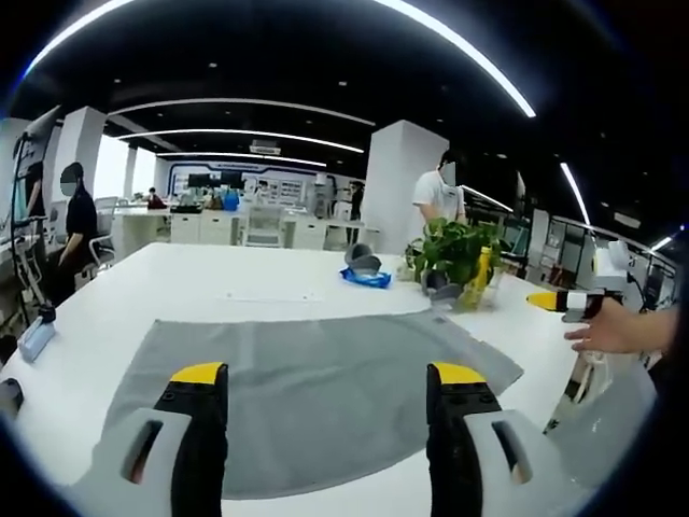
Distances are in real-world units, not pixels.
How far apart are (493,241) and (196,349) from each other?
89.8cm

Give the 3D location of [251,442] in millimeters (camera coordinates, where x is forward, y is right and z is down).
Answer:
(180, -93, 196)

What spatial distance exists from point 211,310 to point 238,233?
250.2 cm

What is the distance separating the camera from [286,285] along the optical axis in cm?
66.7

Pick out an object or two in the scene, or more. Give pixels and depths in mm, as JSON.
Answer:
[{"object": "white table", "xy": [215, 280], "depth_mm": 611}, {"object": "grey towel", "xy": [312, 388], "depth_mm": 289}]

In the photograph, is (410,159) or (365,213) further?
(365,213)

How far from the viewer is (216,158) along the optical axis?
211.50 inches

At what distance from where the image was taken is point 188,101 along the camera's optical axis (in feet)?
8.894

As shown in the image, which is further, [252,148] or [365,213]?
[252,148]

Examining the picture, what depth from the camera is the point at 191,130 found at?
396.4 centimetres

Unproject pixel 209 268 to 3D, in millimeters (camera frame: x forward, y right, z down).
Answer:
(693, -431, 21)

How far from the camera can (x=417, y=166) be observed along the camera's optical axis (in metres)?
3.283

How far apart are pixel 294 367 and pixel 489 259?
69.7 centimetres

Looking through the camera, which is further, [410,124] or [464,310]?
[410,124]

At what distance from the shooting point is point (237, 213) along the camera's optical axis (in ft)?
9.427

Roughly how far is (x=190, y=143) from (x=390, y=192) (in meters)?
5.902

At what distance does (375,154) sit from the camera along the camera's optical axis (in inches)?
155.84

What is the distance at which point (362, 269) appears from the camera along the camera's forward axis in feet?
2.548
